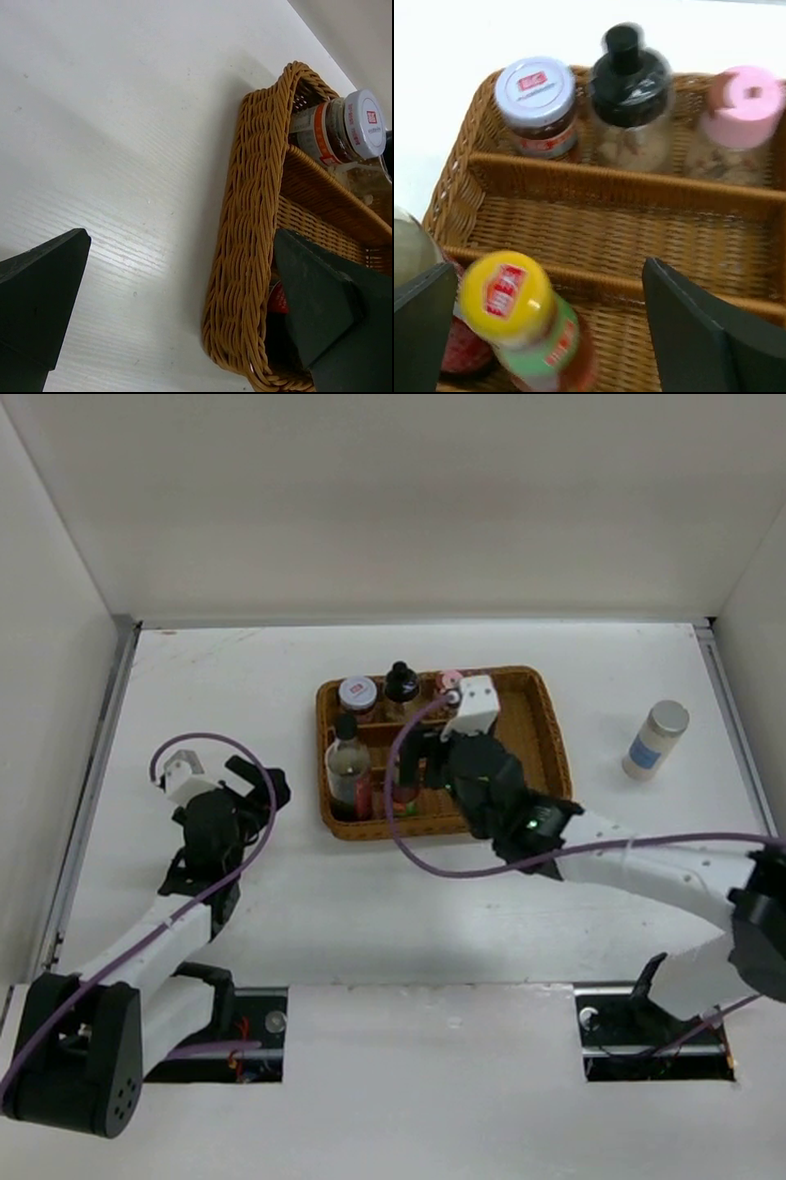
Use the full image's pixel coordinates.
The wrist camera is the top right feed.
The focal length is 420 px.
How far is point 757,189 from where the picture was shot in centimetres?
31.1

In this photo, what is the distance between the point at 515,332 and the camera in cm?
14.3

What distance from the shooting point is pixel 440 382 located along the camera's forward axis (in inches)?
10.62

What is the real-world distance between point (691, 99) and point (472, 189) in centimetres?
20.6

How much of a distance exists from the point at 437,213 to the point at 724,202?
0.224 m

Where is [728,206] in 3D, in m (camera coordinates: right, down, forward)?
(0.107, 0.009, 0.332)

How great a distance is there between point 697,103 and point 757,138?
9.5cm

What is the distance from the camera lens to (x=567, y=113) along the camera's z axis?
0.326 metres

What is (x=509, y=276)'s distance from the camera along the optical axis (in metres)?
0.148

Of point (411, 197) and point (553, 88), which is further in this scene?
point (411, 197)

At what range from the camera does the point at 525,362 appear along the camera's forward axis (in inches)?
6.77

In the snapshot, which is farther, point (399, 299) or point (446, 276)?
point (446, 276)

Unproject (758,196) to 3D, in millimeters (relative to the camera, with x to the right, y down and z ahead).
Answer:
(121, 0, 310)

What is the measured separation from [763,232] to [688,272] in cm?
7.0

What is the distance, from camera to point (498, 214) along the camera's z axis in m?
0.380

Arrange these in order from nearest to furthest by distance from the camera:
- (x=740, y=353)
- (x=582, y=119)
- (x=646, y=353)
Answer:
(x=740, y=353), (x=646, y=353), (x=582, y=119)

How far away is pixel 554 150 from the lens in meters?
0.348

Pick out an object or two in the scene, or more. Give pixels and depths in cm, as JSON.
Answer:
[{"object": "black-capped bottle", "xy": [628, 100], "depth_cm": 29.2}, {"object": "yellow-capped dark sauce bottle", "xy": [531, 332], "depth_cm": 14.8}, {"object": "wicker tray", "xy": [721, 197], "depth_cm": 32.2}, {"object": "white-lidded jar", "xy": [535, 106], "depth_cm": 31.3}, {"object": "pink-capped bottle", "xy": [740, 122], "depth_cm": 27.6}]
